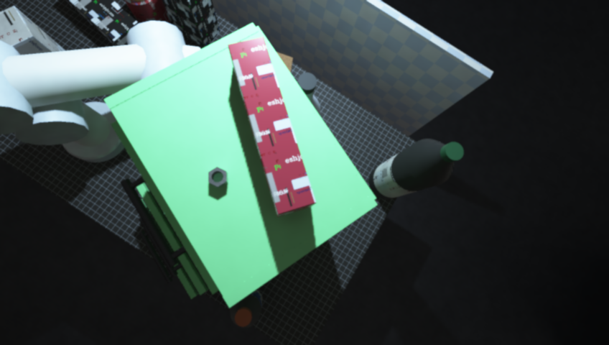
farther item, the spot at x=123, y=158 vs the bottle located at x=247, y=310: The spot at x=123, y=158
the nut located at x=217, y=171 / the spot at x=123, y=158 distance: 20.8 inches
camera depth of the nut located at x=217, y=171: 13.4 inches
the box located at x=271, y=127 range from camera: 12.5 inches
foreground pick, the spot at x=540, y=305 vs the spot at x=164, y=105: The spot at x=164, y=105
